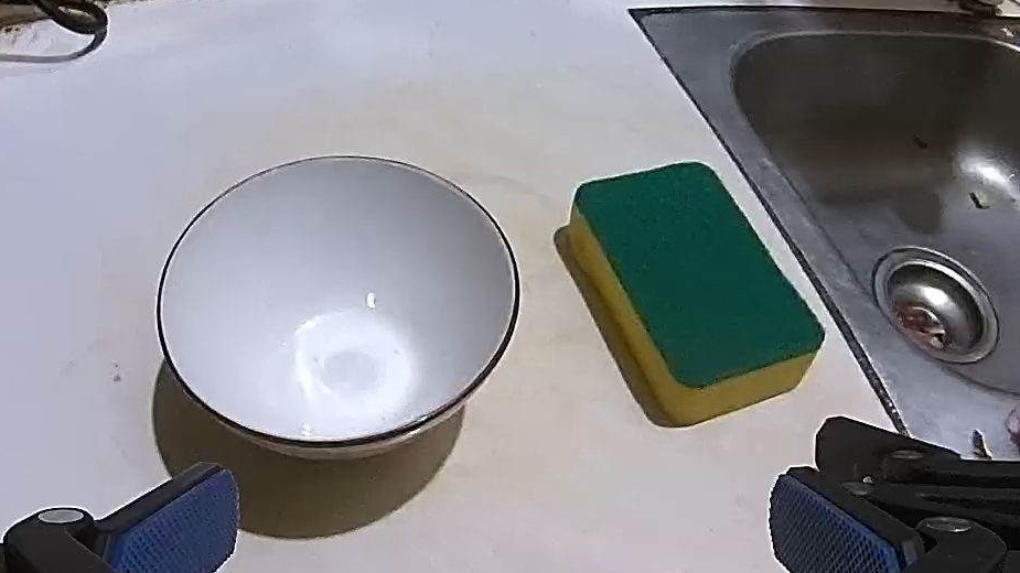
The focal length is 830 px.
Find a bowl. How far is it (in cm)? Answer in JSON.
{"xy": [336, 302], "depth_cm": 31.4}
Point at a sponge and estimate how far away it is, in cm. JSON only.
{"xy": [716, 327], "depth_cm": 30.9}
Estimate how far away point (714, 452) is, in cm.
30.4
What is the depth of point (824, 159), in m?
0.606
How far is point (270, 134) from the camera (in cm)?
40.0
